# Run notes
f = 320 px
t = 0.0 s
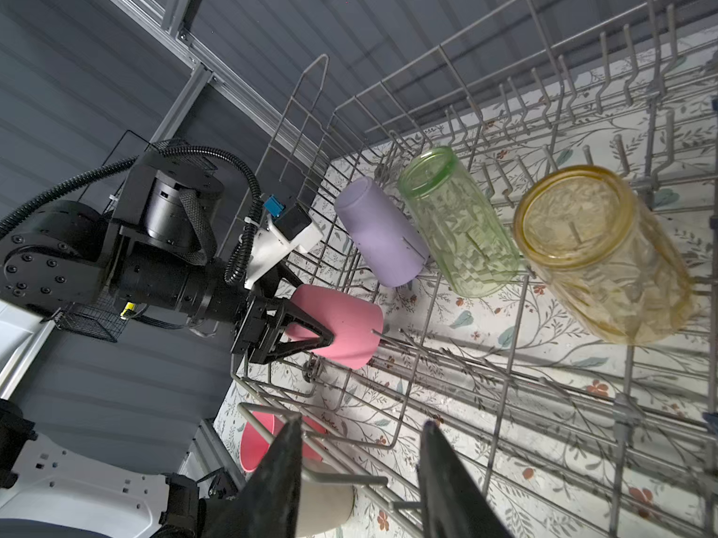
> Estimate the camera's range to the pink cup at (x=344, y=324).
Roughly 36.0 cm.
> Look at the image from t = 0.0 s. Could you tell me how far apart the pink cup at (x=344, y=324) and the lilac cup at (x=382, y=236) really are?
I get 10.9 cm.
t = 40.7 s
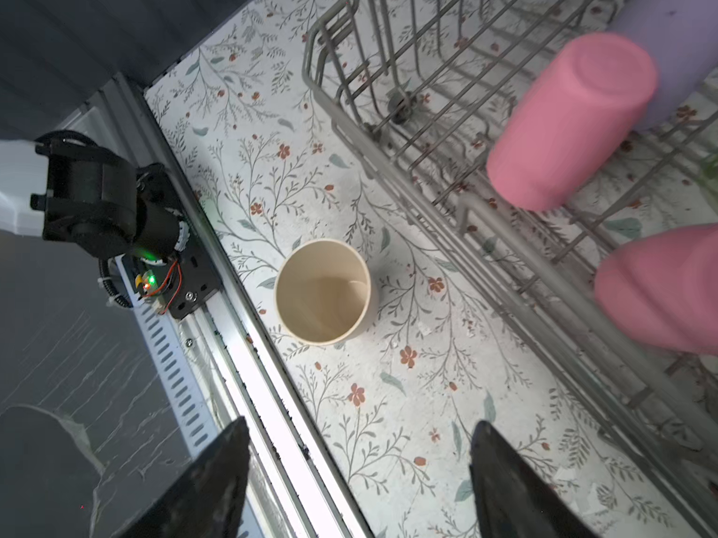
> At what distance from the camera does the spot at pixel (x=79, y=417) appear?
Roughly 39.1 cm.
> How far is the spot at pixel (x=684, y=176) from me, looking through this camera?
Its depth is about 28.9 cm.
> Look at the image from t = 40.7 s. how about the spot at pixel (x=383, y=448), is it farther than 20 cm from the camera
yes
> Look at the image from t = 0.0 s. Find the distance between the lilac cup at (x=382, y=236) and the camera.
Maybe 38.7 cm.
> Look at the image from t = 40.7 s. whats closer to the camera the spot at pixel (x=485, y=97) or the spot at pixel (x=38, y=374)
Looks like the spot at pixel (x=485, y=97).
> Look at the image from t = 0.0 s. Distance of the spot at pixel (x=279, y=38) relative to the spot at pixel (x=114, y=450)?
The distance is about 89.2 cm.
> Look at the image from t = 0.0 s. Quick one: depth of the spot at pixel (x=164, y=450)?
76.9 cm, roughly.
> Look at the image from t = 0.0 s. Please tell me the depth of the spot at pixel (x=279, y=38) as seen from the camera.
Depth: 62.7 cm.
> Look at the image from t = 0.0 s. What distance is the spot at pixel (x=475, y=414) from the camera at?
The camera is 34.1 cm from the spot at pixel (x=475, y=414).
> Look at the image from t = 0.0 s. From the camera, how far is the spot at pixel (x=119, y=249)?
26.2 cm, roughly.
